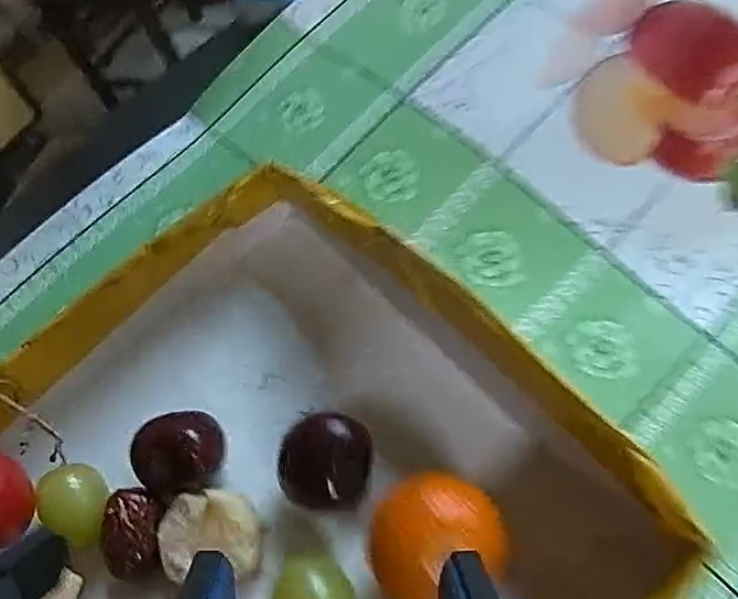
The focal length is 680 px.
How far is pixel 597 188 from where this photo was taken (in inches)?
9.06

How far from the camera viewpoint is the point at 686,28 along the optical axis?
235mm

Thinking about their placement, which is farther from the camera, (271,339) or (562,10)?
(562,10)

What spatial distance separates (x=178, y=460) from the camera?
0.190 m

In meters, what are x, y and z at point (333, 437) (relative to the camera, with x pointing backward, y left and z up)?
(-0.186, 0.010, -0.038)

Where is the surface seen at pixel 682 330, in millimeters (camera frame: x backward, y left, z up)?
(-205, -102, -7)

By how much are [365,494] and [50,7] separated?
1.585m

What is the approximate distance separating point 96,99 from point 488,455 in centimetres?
171.8

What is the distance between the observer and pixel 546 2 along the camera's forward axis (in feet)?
0.834

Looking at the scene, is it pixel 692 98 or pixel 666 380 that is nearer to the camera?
pixel 666 380

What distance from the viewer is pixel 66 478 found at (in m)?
0.195

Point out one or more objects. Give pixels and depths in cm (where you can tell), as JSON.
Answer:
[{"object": "orange", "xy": [436, 542]}, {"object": "dark plum", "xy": [326, 457], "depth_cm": 18.4}]

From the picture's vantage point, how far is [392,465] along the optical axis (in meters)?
0.199

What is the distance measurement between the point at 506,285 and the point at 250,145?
119 millimetres

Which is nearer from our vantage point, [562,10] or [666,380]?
[666,380]

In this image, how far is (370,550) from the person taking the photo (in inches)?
6.55

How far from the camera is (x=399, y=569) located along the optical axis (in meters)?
0.159

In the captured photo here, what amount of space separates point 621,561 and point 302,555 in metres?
0.093
